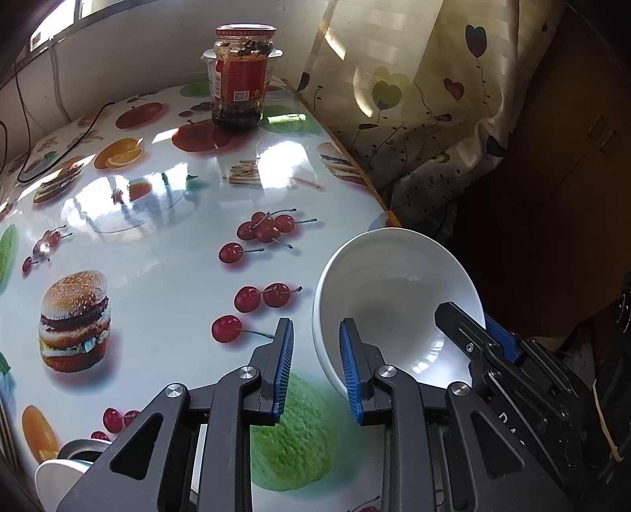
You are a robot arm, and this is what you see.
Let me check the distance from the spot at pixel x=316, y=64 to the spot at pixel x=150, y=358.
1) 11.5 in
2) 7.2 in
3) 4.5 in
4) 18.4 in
4)
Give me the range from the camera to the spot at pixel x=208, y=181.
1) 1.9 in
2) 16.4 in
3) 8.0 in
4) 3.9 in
3)
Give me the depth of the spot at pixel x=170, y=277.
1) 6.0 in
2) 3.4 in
1)
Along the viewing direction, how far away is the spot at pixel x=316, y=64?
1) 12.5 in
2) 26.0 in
1)
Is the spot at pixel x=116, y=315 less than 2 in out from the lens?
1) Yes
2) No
2)
